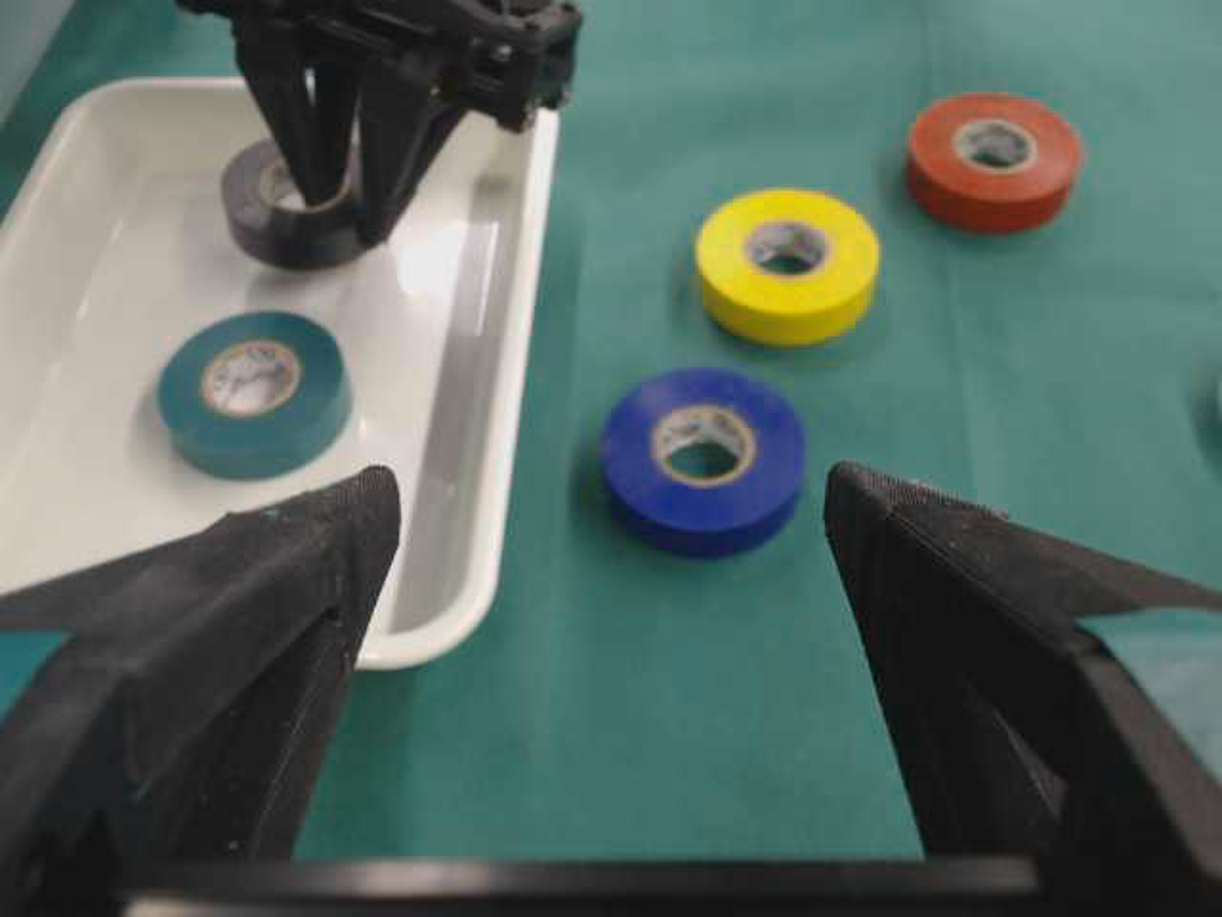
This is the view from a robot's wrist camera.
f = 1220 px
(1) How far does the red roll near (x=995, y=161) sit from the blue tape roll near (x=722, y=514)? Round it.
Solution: about 9 inches
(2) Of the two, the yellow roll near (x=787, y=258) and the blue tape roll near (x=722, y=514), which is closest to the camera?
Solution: the blue tape roll
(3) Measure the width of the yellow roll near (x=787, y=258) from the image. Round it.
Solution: about 3 inches
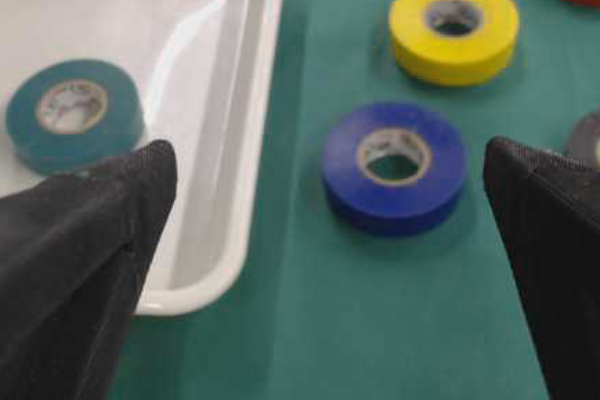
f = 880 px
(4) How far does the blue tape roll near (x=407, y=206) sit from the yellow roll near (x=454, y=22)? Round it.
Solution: about 6 inches
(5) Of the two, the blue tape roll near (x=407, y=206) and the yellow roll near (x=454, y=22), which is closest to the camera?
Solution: the blue tape roll
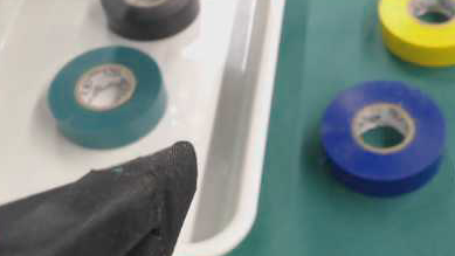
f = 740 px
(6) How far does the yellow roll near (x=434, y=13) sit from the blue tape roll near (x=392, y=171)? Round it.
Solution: about 6 inches
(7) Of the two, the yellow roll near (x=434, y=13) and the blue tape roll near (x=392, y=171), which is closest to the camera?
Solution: the blue tape roll
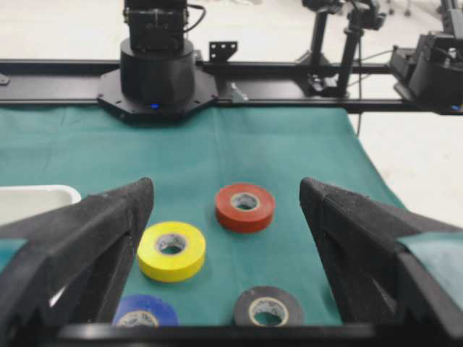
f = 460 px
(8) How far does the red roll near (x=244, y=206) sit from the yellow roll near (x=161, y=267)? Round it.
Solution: about 6 inches
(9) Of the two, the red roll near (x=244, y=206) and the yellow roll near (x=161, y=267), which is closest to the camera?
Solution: the yellow roll
